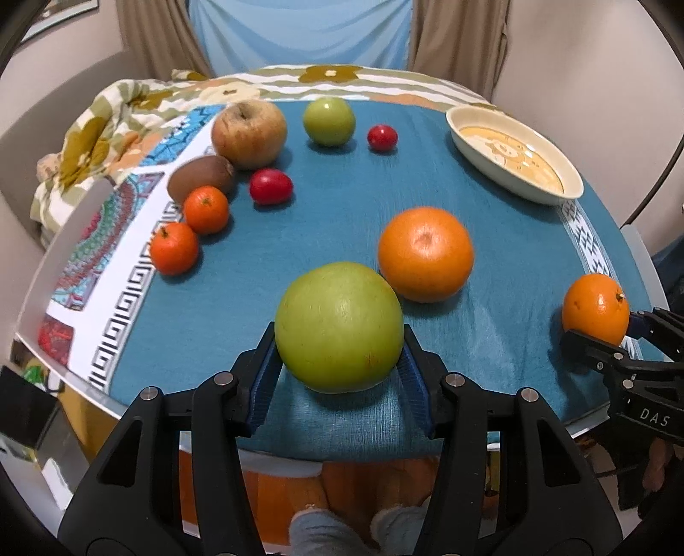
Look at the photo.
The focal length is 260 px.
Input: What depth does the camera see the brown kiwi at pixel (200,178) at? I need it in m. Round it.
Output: Close to 0.18 m.
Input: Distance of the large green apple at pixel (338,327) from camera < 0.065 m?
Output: No
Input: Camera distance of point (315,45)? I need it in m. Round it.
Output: It's 1.13 m away.
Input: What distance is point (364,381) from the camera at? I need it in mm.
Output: Around 87 mm.
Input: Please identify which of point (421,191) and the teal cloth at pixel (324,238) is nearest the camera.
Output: Closer: the teal cloth at pixel (324,238)
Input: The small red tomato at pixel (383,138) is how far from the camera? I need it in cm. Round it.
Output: The small red tomato at pixel (383,138) sits about 24 cm away.
